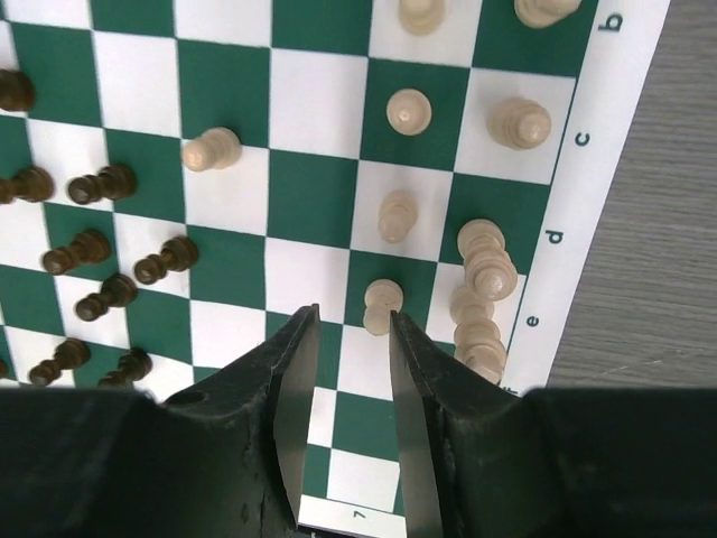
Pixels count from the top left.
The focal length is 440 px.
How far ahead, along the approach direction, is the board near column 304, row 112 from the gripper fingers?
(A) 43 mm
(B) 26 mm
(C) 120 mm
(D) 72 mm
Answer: (D) 72 mm
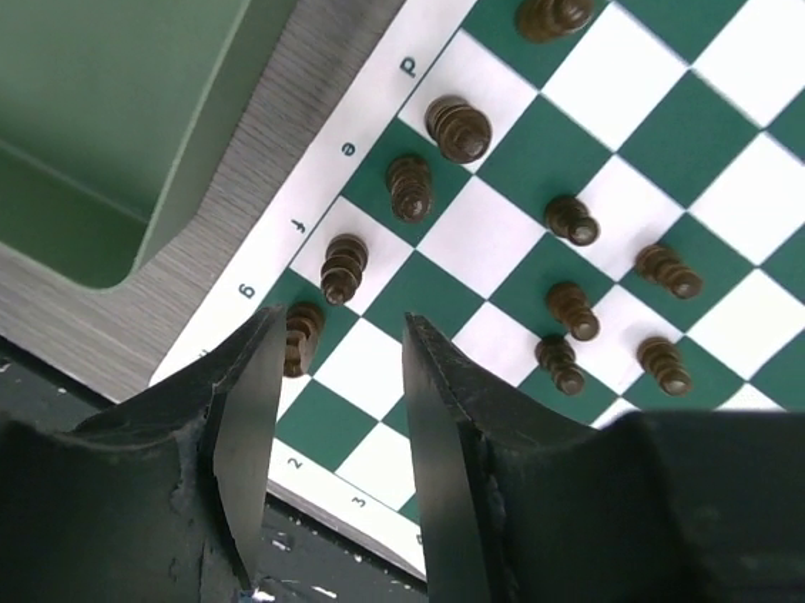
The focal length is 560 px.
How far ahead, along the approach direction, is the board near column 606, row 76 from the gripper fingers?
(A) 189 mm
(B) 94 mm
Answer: (B) 94 mm
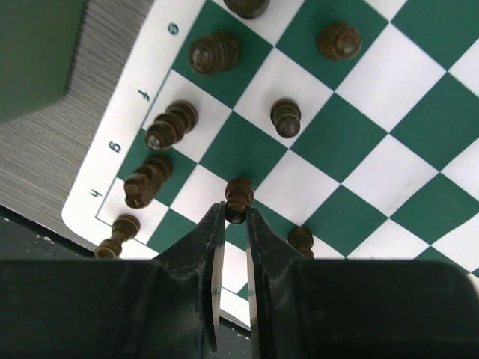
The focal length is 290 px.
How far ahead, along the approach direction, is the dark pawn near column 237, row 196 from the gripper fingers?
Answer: 6 mm
